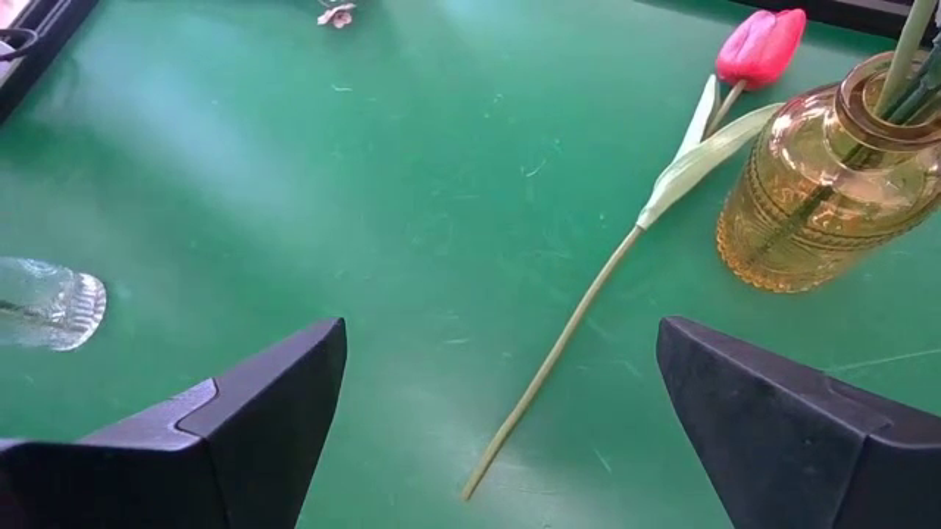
### If a wipe transition reveals the image starting from the left edge, is the gripper revealed after or before the amber vase?
before

### To move the amber vase closer to the middle of the picture, which way would it have to go, right or left?
left

